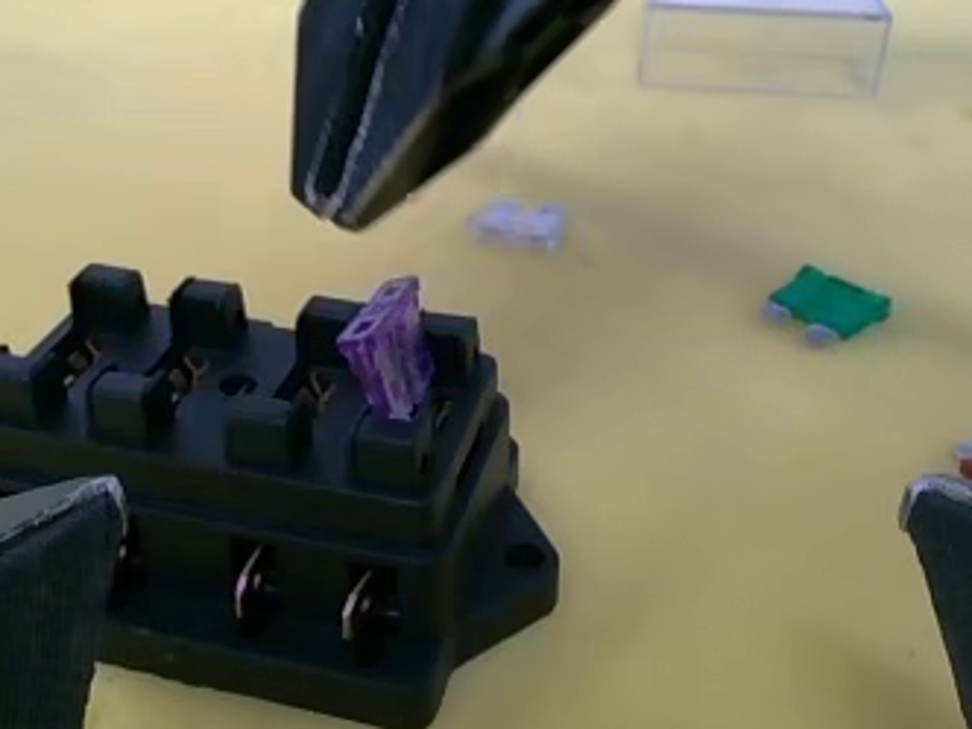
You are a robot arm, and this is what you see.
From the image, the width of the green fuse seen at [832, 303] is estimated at 1.8 cm.
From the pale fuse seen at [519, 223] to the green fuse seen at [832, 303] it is 6.6 cm.
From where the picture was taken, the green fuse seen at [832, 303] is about 21.1 cm away.
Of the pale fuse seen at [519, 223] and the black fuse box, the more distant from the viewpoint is the pale fuse.
